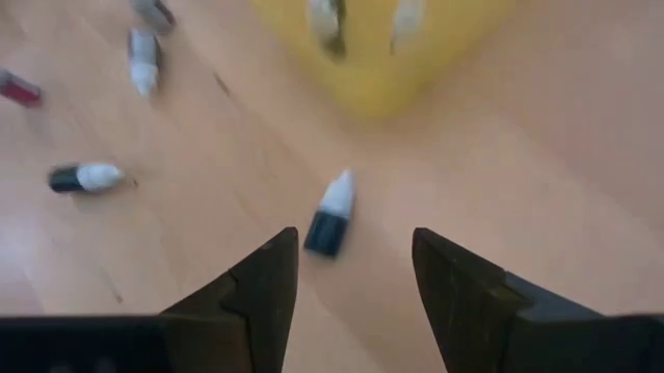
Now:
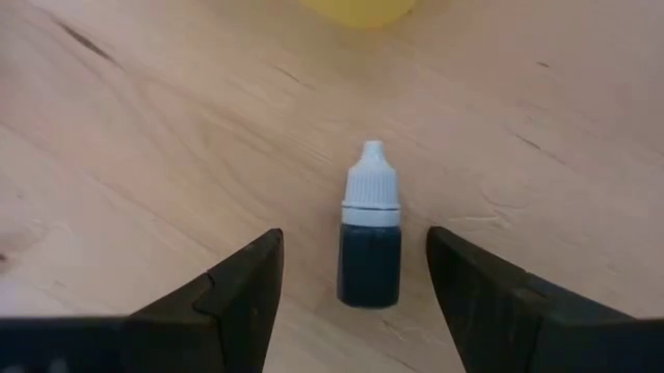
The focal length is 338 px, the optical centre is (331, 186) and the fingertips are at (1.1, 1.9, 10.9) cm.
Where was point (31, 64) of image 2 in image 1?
[192, 89]
